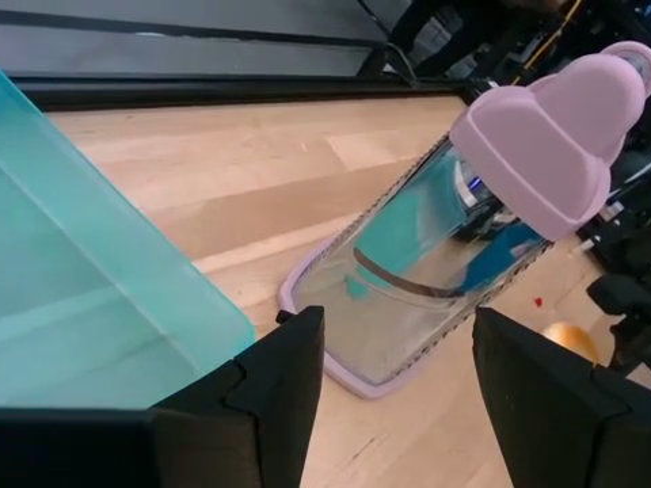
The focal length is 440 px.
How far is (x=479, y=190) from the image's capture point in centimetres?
21.3

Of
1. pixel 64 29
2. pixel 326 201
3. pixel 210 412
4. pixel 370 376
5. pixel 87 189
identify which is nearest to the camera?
pixel 210 412

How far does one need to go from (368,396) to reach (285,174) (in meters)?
0.21

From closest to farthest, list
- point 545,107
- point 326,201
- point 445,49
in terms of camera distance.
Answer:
point 545,107 < point 326,201 < point 445,49

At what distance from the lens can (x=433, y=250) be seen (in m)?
0.24

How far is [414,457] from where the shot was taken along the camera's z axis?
0.997 feet

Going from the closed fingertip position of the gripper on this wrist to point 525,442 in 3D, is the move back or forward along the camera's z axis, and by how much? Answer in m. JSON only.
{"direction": "back", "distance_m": 0.032}

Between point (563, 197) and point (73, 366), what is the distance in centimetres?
26.2

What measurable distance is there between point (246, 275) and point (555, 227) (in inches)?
8.36

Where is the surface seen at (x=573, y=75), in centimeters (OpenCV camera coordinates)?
(9.8, -6.7, 16.7)

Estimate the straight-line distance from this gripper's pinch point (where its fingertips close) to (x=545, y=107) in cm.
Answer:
12.8

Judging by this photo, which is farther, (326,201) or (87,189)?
(326,201)

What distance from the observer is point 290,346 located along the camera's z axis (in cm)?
8.2

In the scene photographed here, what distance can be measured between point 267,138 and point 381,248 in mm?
214

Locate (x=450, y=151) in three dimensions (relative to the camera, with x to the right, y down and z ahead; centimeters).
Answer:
(6.5, -4.8, 22.2)

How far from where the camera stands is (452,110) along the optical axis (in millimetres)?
663

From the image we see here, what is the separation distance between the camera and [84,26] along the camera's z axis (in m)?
1.68

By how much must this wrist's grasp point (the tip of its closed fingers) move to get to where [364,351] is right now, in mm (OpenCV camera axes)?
(9, 52, 186)

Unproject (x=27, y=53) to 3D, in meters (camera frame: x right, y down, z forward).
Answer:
(-0.969, -0.623, 1.501)

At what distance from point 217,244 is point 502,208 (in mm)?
206

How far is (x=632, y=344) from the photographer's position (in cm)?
35.7

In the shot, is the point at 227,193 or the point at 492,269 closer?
the point at 492,269

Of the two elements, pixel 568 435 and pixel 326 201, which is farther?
pixel 326 201

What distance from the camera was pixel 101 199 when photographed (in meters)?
0.26

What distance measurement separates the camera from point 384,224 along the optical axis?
0.834ft

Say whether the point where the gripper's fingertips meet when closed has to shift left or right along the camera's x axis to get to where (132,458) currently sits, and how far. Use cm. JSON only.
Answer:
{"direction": "left", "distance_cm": 3.4}

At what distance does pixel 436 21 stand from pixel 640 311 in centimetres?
283.7
